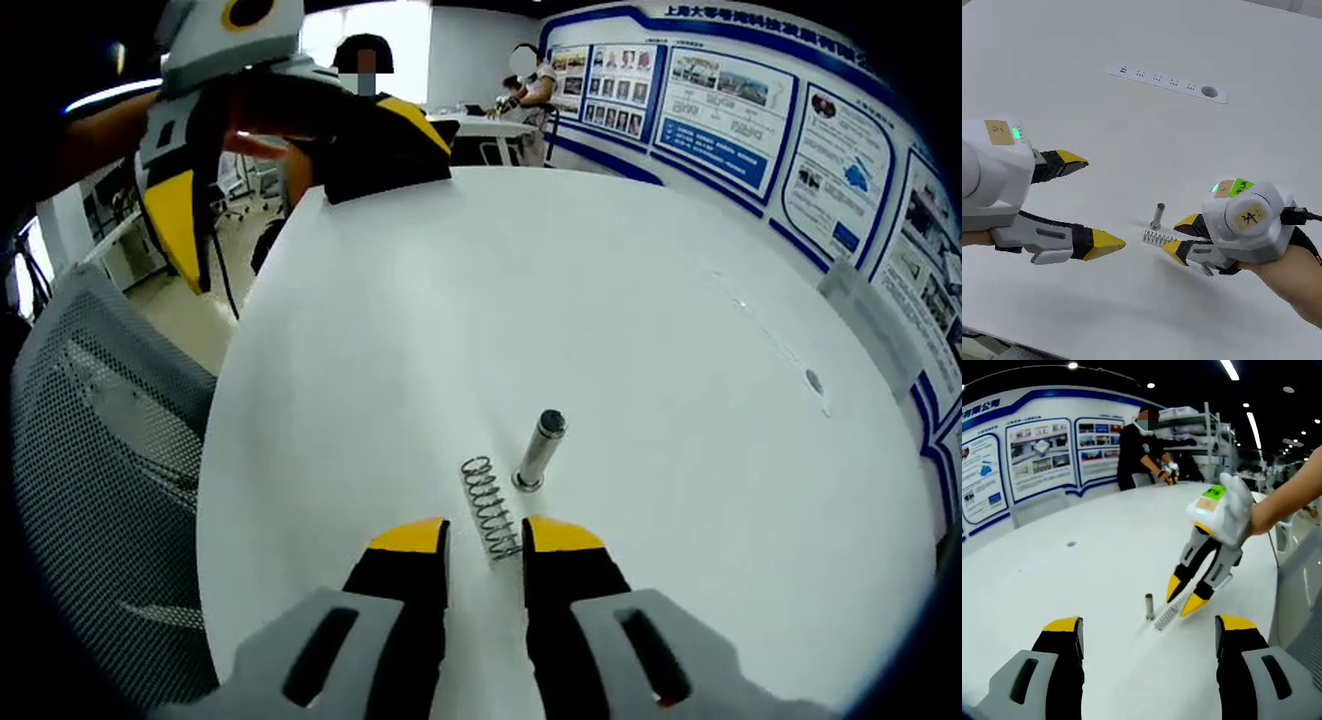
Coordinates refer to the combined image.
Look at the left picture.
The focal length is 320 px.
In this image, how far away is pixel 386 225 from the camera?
14.08 inches

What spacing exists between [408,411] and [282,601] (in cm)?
13.4

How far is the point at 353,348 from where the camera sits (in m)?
0.214

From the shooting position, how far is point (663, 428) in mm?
185

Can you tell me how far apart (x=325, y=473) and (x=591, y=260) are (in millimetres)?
323

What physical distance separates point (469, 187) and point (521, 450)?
0.470 m

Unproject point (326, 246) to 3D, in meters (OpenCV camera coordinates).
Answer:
(-0.190, -0.150, 0.322)

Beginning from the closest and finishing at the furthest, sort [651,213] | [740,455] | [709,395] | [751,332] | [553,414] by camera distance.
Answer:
[553,414] → [740,455] → [709,395] → [751,332] → [651,213]

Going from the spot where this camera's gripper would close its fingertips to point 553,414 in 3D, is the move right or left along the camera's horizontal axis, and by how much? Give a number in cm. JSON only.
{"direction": "right", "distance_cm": 2.2}

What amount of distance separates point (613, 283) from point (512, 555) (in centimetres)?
26.6

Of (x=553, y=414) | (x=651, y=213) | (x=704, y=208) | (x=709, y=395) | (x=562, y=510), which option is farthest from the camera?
(x=704, y=208)

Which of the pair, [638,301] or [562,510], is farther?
[638,301]

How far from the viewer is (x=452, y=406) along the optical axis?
0.619ft

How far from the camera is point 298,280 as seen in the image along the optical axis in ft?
0.888

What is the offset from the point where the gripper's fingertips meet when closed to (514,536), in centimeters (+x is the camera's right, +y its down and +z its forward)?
(1.0, 1.8, 1.2)

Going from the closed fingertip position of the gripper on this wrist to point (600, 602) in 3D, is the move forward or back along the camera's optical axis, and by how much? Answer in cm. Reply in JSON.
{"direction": "back", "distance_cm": 7.8}

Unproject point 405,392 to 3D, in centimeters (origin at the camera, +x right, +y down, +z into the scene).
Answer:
(-5.0, 1.3, 19.2)

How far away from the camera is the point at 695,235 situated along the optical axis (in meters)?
0.462

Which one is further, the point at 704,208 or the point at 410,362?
the point at 704,208

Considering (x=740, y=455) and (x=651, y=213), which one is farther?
(x=651, y=213)

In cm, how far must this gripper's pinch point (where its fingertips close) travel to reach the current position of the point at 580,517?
5.1

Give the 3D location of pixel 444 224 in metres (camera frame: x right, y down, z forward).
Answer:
(-0.052, -0.182, 0.361)

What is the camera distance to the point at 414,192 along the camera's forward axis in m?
0.452

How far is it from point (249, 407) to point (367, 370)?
9.3 cm

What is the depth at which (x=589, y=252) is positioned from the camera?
1.108 ft

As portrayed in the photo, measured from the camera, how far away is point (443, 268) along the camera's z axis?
29.1cm

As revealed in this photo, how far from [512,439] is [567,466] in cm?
3.5
